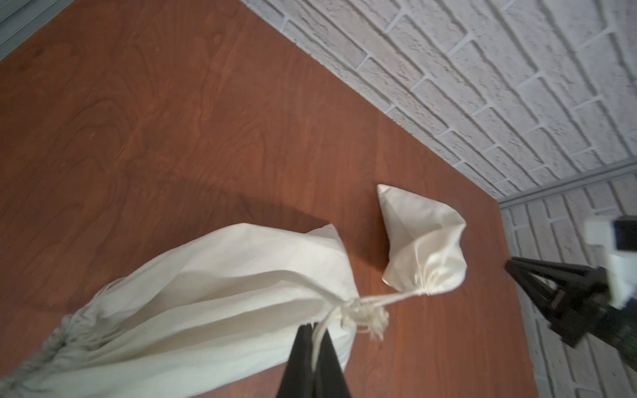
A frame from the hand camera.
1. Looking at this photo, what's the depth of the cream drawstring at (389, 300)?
~384 mm
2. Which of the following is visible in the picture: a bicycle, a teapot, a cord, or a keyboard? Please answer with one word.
Cord
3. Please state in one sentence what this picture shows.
The picture shows a pale fabric item with a cord resting on a reddish-brown wood-grain surface, with black gripper parts in view and a white brick-patterned surface alongside.
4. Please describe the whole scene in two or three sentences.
Pale, wrinkled fabric lies on a reddish-brown surface with a wood-grain pattern, and a light-coloured cord is near the black gripper at the bottom of the view. A white surface with a brick pattern runs along the upper right. Another black, jaw-like device appears blurred at the right edge.
